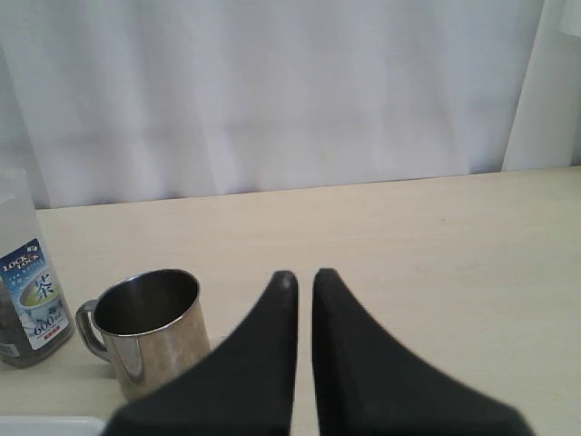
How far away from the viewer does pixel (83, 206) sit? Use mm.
734 millimetres or so.
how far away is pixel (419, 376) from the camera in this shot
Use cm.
It's about 6.7 centimetres away.
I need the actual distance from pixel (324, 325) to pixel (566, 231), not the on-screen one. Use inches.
They're about 21.9 inches apart.
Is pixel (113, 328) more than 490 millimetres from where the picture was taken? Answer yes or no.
No
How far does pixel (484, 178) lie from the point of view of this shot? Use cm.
68.8 centimetres.
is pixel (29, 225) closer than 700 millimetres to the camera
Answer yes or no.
Yes
